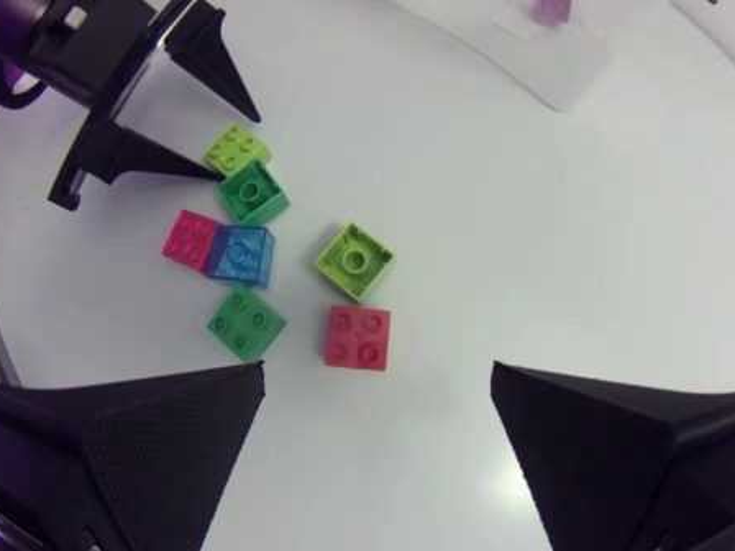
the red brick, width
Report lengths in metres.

0.033

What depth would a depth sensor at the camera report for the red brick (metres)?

0.189

